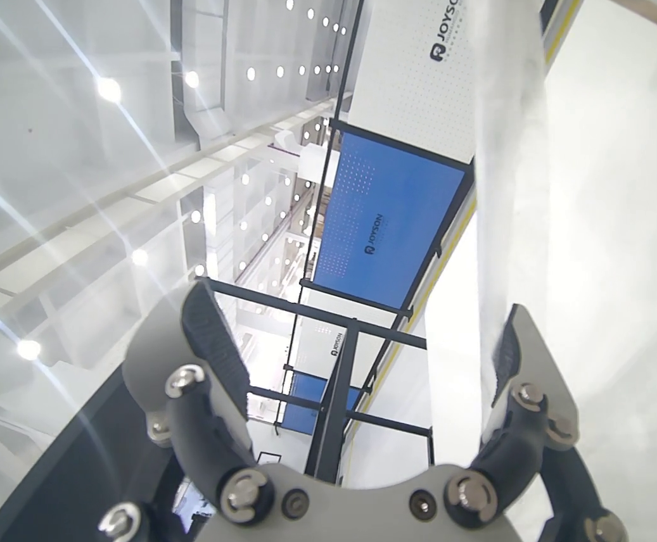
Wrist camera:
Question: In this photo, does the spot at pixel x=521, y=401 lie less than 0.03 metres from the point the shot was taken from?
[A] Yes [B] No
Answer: [B] No

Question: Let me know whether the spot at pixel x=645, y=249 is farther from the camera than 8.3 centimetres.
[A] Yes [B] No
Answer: [A] Yes

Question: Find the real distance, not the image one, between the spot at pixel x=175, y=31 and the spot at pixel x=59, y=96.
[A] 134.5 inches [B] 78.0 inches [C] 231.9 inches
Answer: [B] 78.0 inches

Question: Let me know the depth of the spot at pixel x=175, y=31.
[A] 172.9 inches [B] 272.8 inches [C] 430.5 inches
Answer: [A] 172.9 inches

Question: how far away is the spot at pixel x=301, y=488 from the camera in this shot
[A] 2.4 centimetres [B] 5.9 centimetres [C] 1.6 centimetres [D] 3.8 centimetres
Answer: [B] 5.9 centimetres

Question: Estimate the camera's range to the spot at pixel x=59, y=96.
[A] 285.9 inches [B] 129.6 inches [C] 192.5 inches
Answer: [B] 129.6 inches

